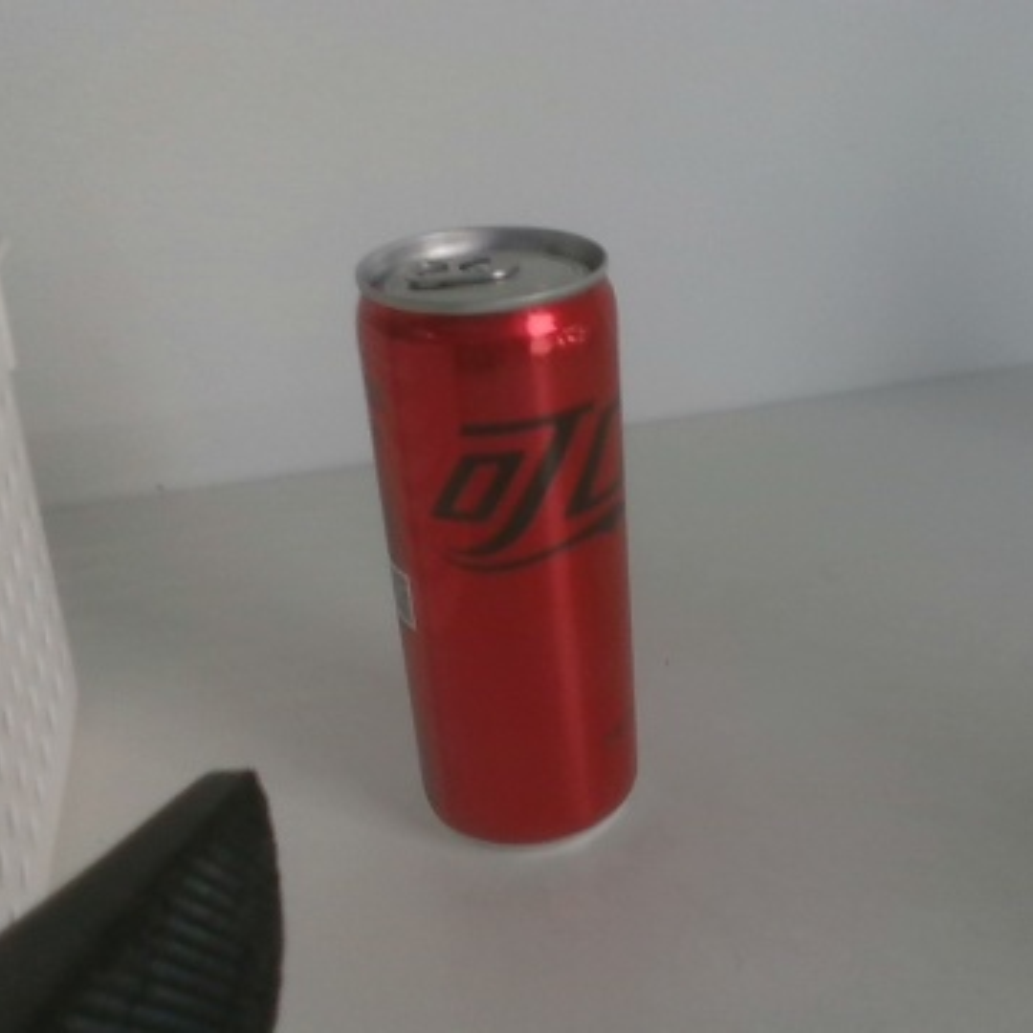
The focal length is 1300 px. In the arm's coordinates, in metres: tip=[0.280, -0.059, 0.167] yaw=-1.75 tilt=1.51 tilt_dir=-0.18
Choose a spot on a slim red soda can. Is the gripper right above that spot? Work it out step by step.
Slim red soda can: pixel (483, 299)
Going straight down, the gripper lands: below the image
Gap right in the image ≈ -0.033 m
Gap up in the image ≈ 0.149 m
Image right, in the arm's axes = (cos(yaw), sin(yaw)) = (cos(-1.75), sin(-1.75)) = (-0.178, -0.984)
Image up, in the arm's axes = (-sin(yaw), cos(yaw)) = (0.984, -0.178)
Move = gap right × image right + gap up × image up = -0.033 × (-0.178, -0.984) + 0.149 × (0.984, -0.178) = (0.152, 0.006) m
Goal = tip + move = (0.280, -0.059) + (0.152, 0.006) = (0.432, -0.053) m
Distance to move = √(0.152² + 0.006²) = 0.152 m
Lined up (within 0.02 m)? 0.152 ≥ 0.02, so no
